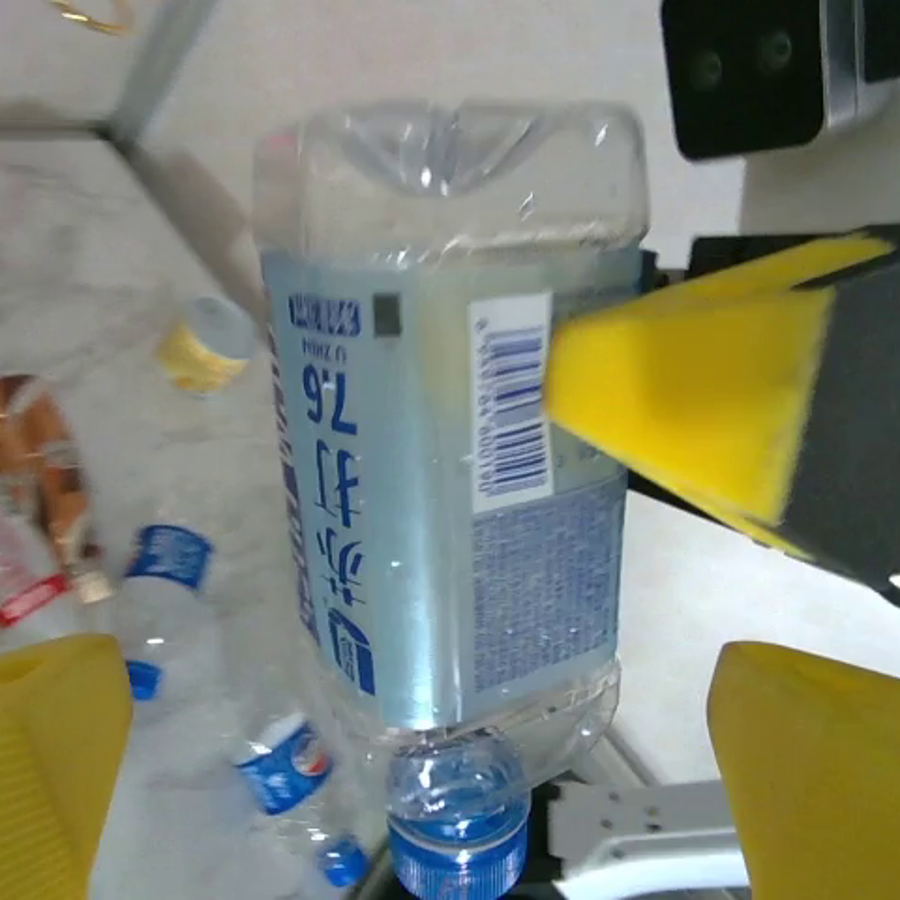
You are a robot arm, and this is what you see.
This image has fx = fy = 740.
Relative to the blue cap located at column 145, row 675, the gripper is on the right.
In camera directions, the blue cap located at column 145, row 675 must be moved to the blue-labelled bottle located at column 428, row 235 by 7.0 inches right, 7.1 inches up and 15.0 inches back.
